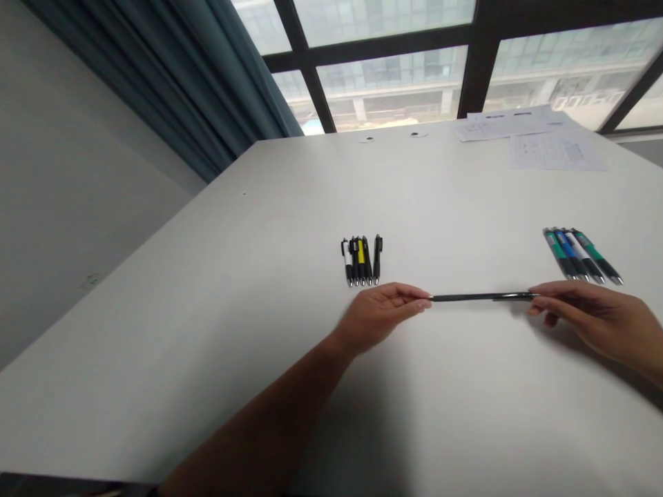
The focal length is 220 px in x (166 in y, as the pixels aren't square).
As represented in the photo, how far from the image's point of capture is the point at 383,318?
0.814 feet

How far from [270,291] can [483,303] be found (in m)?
0.360

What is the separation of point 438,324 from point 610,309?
0.187 metres

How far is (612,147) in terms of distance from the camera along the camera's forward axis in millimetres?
422

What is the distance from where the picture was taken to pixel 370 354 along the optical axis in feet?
0.951

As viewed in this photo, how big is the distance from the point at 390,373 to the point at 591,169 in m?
0.740

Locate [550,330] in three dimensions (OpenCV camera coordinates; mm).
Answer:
(268, 137, 211)

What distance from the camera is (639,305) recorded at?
0.145 metres

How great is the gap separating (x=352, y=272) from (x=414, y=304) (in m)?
0.147

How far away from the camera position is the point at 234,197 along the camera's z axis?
70.9cm

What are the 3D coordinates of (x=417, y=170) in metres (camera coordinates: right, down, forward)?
(0.241, -0.290, 0.566)

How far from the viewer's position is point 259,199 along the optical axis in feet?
2.256

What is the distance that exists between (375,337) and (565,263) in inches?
13.19

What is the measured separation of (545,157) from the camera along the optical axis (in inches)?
18.38

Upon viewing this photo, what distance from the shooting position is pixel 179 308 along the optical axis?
1.443ft

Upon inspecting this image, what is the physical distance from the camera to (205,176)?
1.447 meters

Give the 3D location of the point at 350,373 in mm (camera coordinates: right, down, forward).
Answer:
(27, 220, 287)

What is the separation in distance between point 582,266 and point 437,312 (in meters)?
0.249
